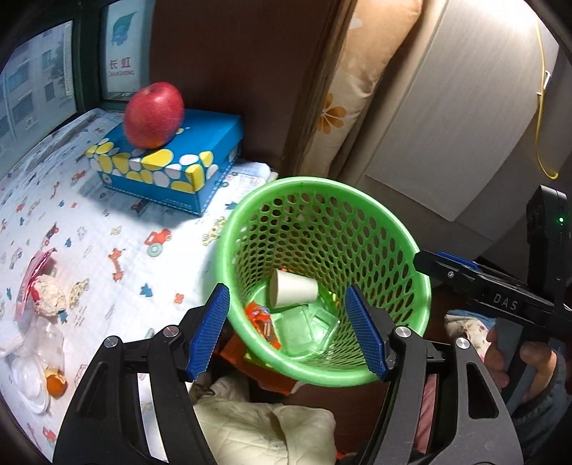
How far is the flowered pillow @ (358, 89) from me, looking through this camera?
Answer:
483 millimetres
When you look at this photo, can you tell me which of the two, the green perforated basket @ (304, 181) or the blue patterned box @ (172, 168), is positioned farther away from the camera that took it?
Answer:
The green perforated basket
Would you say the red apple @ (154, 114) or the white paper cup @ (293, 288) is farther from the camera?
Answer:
The white paper cup
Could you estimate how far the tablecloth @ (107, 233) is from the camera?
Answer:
242 millimetres
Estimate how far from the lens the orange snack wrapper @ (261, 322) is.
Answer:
359 millimetres
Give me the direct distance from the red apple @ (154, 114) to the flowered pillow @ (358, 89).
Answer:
510 millimetres
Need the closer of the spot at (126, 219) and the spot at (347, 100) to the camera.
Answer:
The spot at (126, 219)
